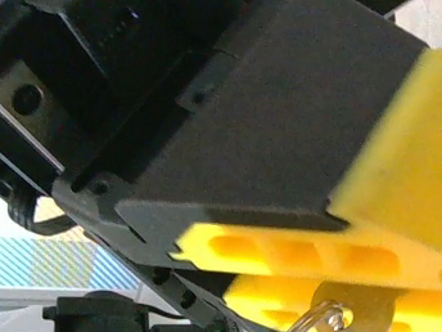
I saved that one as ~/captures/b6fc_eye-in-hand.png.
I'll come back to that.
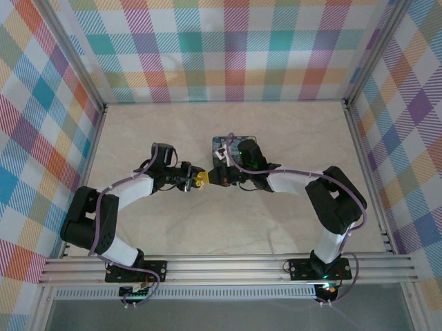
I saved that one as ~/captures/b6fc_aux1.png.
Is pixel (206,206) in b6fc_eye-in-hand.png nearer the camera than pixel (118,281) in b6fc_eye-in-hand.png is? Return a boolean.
true
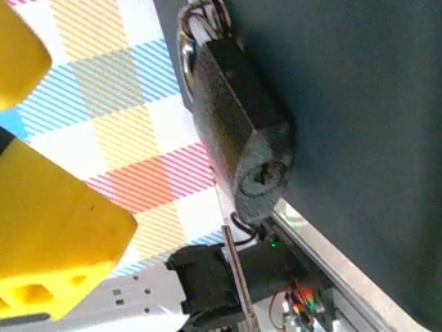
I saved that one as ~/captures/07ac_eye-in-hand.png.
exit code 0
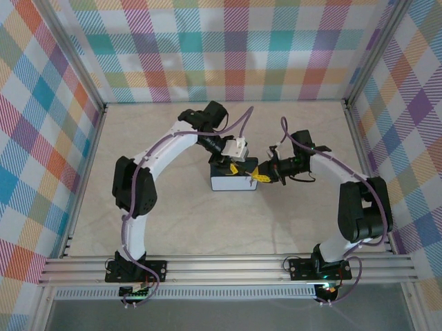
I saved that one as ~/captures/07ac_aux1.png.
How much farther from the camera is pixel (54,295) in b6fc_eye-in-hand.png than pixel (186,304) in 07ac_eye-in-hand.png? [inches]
8.8 inches
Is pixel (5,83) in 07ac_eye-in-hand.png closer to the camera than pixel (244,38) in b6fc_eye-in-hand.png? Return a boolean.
true
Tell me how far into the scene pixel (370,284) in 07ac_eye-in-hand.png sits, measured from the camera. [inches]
15.5 inches
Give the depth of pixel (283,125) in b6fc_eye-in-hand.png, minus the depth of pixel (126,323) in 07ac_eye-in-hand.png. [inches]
-15.4 inches
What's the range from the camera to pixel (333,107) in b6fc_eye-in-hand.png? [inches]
3.2 inches
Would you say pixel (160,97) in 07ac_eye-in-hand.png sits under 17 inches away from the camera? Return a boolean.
false
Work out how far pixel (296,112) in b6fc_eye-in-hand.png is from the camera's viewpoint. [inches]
3.3 inches
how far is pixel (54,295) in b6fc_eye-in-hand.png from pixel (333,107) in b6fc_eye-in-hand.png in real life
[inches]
28.2 inches
